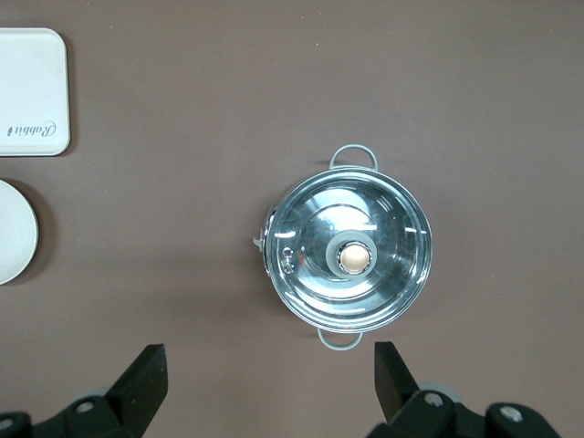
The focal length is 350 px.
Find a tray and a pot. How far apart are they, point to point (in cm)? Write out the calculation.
Tray: pixel (32, 90), depth ≈ 62.2 cm
Pot: pixel (351, 260), depth ≈ 46.0 cm
Gap in the image plane ≈ 61.0 cm
Depth gap = 62.2 - 46.0 = 16.2 cm
Total distance = √(gap in the image plane² + depth gap²) = √(61.0² + 16.2²) = 63.1 cm
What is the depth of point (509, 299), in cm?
64.7
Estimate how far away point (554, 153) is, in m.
0.630
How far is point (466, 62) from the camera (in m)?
0.621
